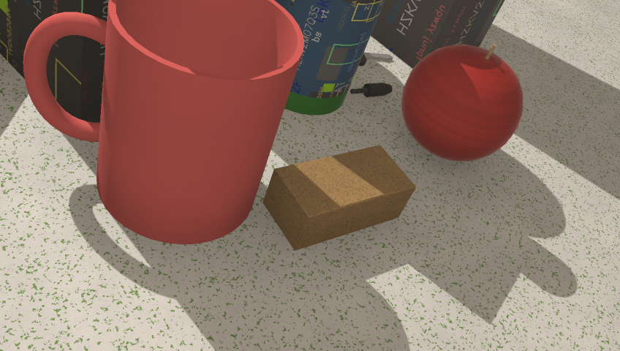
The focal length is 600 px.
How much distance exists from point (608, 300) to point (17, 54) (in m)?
0.380

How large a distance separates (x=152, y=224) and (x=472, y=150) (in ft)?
0.678

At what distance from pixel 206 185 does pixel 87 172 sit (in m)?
0.083

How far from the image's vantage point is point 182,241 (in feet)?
0.998

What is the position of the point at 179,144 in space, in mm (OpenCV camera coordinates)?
(-56, -13, 259)

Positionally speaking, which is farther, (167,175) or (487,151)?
(487,151)

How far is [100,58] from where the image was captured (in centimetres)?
31.1

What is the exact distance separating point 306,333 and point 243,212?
0.233 ft

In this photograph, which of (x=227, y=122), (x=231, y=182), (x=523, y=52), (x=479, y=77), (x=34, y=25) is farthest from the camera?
(x=523, y=52)

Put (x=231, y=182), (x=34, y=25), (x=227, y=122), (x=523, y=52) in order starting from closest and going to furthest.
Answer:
(x=227, y=122)
(x=231, y=182)
(x=34, y=25)
(x=523, y=52)

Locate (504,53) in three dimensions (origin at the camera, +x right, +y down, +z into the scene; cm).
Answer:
(18.3, -11.5, 56.9)

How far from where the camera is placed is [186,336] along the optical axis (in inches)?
10.66

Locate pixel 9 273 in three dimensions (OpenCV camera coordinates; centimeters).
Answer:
(-13.3, 4.3, 26.8)

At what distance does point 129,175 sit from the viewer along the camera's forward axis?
0.917ft

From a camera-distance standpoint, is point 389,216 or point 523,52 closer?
point 389,216

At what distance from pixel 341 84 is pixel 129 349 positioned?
223 mm

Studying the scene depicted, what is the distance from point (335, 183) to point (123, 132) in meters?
0.117

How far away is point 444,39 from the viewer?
484 millimetres

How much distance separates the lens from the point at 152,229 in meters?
0.297

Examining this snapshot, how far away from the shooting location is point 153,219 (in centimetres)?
29.2

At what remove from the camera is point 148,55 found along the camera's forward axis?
23.5cm

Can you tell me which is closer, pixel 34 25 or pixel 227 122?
pixel 227 122

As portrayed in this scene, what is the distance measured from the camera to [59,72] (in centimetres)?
32.4
